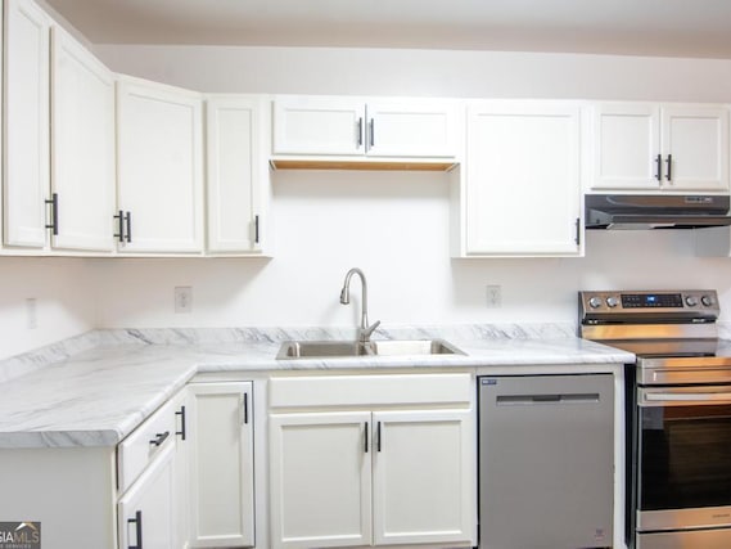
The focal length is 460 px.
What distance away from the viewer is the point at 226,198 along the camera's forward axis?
2.16 m

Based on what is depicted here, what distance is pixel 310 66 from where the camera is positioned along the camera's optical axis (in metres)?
2.48

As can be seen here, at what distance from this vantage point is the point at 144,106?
2.02 m

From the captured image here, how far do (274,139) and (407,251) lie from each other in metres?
0.90

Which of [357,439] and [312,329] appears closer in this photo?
[357,439]

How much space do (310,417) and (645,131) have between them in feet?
6.83

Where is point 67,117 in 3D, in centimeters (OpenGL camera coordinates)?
(-101, 53, -158)

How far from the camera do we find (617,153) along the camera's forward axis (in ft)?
7.36

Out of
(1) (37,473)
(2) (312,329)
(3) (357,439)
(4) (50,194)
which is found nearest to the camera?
(1) (37,473)

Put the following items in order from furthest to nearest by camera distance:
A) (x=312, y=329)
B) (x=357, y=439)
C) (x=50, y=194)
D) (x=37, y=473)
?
(x=312, y=329), (x=357, y=439), (x=50, y=194), (x=37, y=473)

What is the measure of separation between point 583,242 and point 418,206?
85 centimetres

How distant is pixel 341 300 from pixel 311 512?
0.96m

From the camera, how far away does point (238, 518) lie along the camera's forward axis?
6.37 feet

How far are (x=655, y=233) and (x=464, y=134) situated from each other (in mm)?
1296

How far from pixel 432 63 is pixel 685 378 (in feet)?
6.39

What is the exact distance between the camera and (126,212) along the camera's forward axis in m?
2.01

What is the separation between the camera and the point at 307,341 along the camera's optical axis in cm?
245

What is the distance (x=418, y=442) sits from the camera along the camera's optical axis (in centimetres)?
196

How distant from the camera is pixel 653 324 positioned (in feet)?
8.13

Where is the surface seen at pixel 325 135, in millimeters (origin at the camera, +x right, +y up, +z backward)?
(-186, 653, -2176)

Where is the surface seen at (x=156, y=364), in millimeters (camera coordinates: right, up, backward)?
(-872, -375, -1935)

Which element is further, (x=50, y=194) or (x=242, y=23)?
(x=242, y=23)

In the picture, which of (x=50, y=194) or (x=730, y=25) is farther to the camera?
(x=730, y=25)
